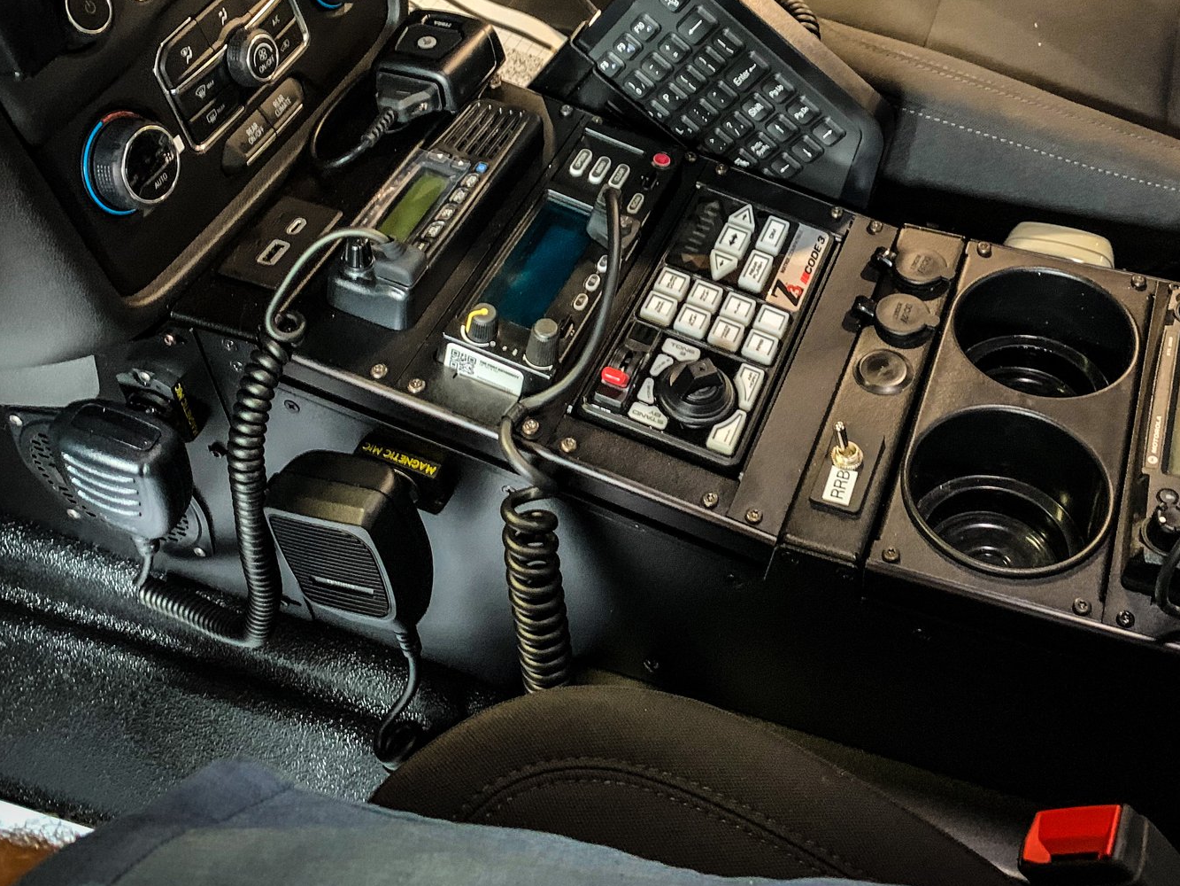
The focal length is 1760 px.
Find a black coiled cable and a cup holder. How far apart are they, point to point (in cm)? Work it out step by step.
Black coiled cable: pixel (541, 523), depth ~ 74.2 cm
Cup holder: pixel (1006, 491), depth ~ 80.0 cm
Gap across the image ~ 20.4 cm
Depth gap = 80.0 - 74.2 = 5.8 cm
Total distance = sqrt(gap across the image**2 + depth gap**2) = sqrt(20.4**2 + 5.8**2) = 21.2 cm
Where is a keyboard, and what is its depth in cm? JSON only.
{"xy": [736, 74], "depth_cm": 86.6}
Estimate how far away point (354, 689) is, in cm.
93.0
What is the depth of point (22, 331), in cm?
73.3
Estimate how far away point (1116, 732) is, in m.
0.759
